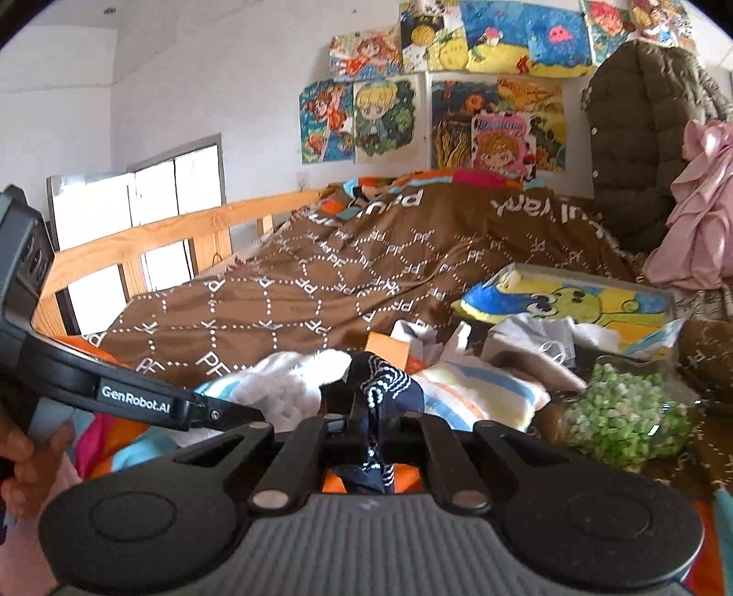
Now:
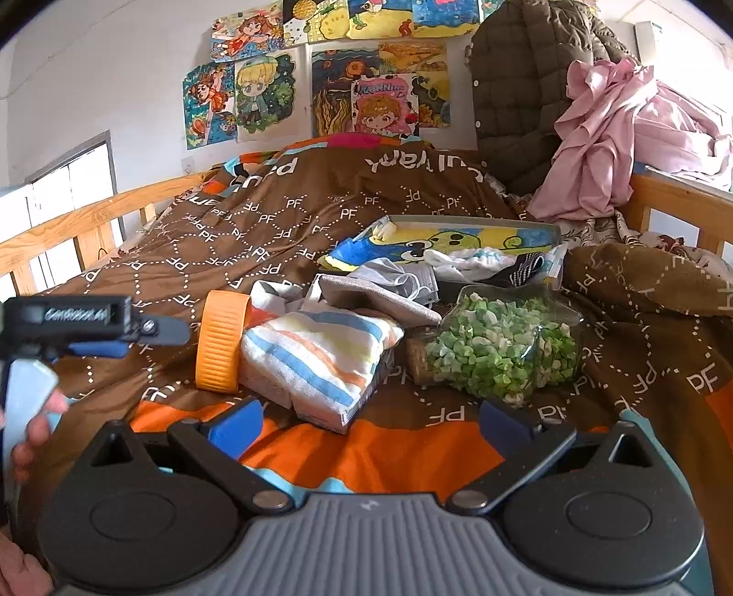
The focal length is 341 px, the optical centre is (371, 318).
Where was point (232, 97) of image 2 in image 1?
[350, 117]
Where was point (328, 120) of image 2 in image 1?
[447, 152]
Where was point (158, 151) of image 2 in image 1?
[272, 162]
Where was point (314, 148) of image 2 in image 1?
[439, 182]
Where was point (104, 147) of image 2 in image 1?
[214, 148]
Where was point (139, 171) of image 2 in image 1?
[251, 178]
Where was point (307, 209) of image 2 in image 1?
[435, 246]
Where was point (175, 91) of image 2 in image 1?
[291, 104]
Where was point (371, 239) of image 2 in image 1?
[498, 286]
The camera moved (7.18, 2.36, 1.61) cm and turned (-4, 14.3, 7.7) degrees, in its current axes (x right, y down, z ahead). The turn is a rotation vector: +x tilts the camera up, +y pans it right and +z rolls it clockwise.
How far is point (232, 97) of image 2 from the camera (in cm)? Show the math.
Match in image 1: (350, 117)
Lens distortion: too large to triangulate
Depth ≈ 109.5 cm
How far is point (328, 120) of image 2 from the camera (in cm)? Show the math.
Match in image 1: (447, 152)
Lens distortion: too large to triangulate
Depth ≈ 114.8 cm
